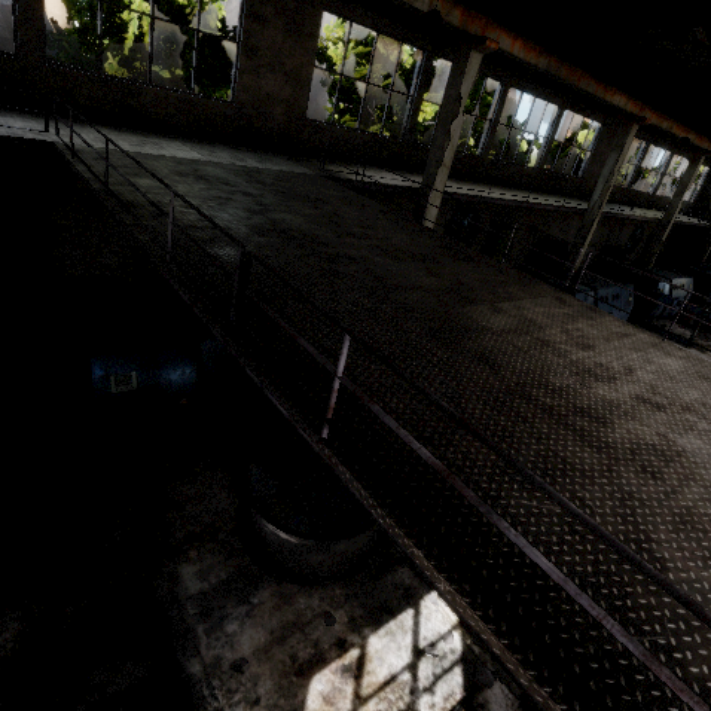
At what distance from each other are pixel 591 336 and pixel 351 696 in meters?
4.73

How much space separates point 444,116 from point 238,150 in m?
5.19

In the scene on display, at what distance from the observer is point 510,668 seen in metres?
1.87

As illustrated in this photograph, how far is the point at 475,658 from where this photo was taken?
241 inches

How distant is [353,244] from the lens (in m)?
6.24

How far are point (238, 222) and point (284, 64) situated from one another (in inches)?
302

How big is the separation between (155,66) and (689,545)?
17429mm

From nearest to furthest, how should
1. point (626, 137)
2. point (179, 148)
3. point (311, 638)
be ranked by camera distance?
point (311, 638)
point (179, 148)
point (626, 137)

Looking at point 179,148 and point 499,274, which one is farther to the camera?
point 179,148

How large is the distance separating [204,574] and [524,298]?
5.33 m

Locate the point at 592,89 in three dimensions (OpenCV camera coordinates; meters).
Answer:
(7.67, -8.59, 14.17)

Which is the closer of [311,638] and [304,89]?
[311,638]

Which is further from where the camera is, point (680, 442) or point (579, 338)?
point (579, 338)

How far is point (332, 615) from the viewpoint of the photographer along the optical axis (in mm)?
6243

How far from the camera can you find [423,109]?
20.5m

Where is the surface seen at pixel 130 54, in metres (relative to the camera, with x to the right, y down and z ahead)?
(-6.65, -9.00, 13.93)

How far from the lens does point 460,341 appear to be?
14.0 ft

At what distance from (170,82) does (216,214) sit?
11.6 meters

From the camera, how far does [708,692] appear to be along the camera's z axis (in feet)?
6.15

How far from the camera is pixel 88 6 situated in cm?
1324

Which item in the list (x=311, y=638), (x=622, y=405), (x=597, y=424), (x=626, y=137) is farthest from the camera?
(x=626, y=137)

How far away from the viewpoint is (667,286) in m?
21.0

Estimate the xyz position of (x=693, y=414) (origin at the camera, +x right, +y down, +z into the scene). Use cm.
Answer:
(294, 50, 398)
